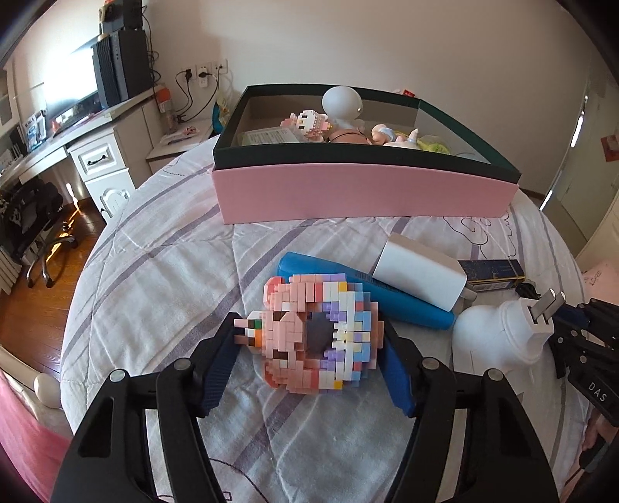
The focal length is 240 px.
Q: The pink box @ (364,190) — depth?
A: 16.0 cm from the camera.
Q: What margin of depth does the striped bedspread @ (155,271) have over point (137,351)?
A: Something like 3.5 cm.
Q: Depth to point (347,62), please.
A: About 96.0 cm.
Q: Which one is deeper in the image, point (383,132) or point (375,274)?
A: Point (383,132) is the farther one.
